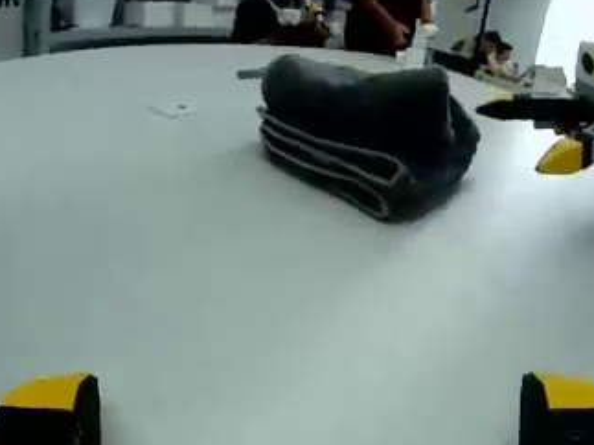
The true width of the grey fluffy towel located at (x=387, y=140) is 0.103 m.
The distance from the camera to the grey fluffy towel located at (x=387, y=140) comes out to 0.290 m.
